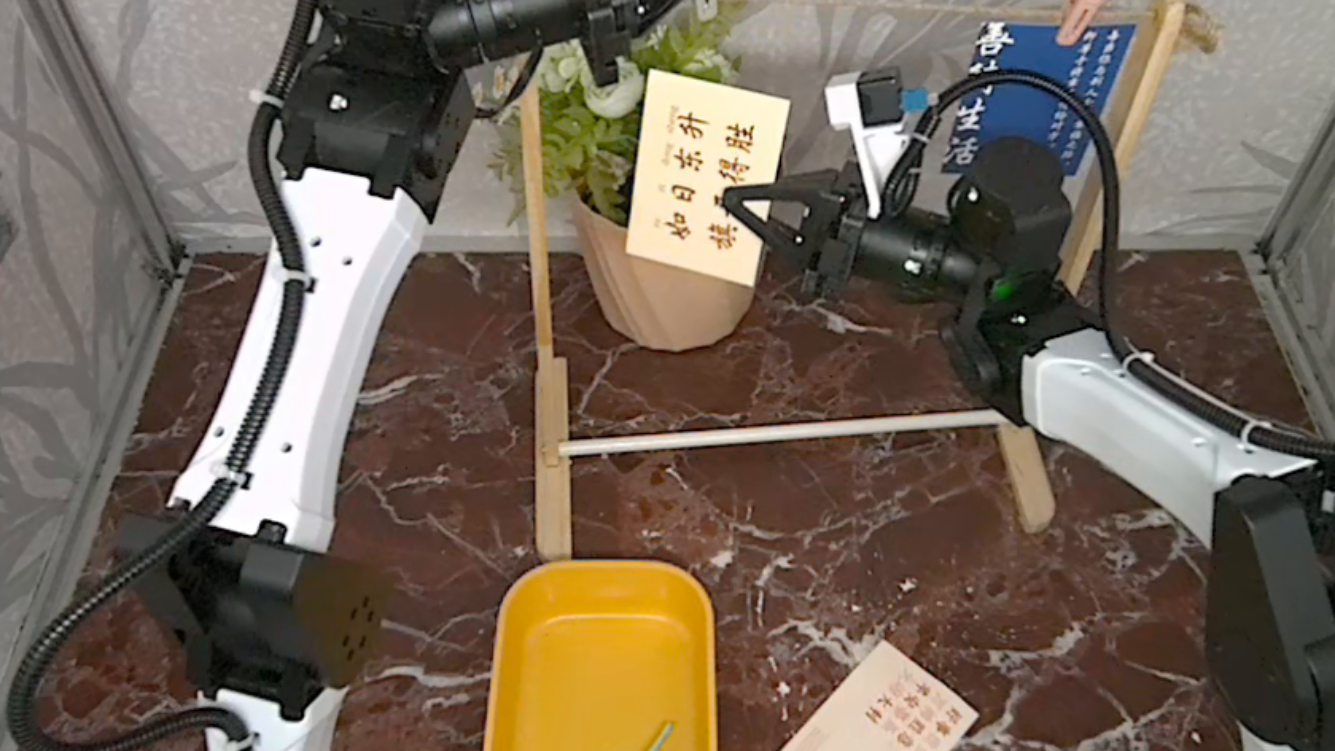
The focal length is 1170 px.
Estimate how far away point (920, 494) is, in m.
1.043
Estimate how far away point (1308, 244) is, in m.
1.227
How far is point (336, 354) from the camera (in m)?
0.558
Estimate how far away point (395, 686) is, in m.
0.924
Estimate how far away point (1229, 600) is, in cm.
55.3
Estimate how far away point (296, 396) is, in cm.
54.4
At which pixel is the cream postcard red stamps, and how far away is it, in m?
(888, 727), 0.898 m
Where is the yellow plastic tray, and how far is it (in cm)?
(586, 667), 92.1 cm
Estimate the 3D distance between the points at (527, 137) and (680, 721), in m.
0.454
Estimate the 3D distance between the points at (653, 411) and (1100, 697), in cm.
45.1
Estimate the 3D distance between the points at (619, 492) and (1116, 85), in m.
0.526
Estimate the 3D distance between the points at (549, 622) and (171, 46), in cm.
63.3
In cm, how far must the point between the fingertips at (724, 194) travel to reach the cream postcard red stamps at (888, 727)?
42.6
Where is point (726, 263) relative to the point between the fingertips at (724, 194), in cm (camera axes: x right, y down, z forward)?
0.2, 4.7, 1.8
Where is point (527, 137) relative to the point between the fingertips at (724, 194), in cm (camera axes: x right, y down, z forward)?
-13.1, -2.9, -6.2
